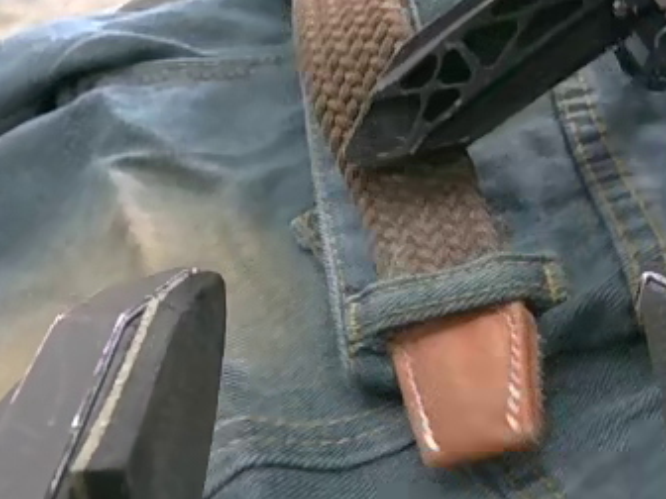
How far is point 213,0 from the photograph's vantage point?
36.8 cm

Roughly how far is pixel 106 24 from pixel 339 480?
24.9cm

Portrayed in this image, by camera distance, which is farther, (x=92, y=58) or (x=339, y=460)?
(x=92, y=58)

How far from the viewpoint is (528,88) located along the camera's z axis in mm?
205

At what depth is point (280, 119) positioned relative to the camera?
0.967 feet

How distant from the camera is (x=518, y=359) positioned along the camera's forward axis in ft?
0.586

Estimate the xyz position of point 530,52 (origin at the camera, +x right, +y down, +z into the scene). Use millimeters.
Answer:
(50, -50, 199)

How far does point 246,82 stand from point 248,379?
15.4cm

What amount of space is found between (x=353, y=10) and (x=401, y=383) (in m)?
0.135

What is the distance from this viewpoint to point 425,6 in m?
0.275

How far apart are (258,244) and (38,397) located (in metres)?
0.176

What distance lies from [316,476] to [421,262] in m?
0.060

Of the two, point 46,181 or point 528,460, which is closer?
point 528,460

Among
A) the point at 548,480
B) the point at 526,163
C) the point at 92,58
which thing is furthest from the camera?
the point at 92,58

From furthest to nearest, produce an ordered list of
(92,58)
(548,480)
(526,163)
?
(92,58)
(526,163)
(548,480)

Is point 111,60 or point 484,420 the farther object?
point 111,60

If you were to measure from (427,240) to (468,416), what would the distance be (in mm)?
51

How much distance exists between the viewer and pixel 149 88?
329mm

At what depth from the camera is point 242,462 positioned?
0.188m

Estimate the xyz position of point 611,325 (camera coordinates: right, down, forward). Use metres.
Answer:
(0.069, 0.019, 0.189)

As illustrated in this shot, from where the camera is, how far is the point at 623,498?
0.518 feet

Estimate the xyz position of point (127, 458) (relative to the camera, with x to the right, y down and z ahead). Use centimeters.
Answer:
(-1.6, 1.7, 6.3)

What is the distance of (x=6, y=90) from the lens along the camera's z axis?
34.1 centimetres
